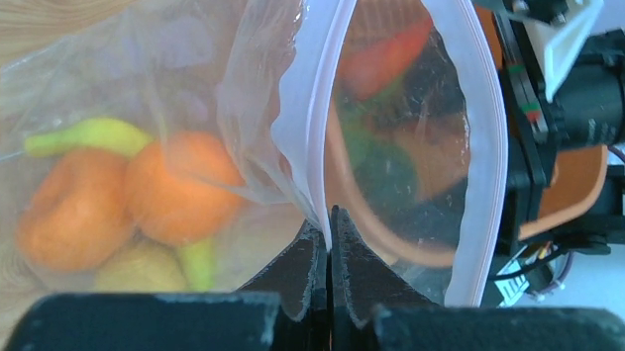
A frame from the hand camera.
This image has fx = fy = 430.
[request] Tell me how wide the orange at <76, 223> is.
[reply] 7.4 cm wide.
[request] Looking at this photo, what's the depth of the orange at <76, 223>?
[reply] Maybe 29.7 cm.
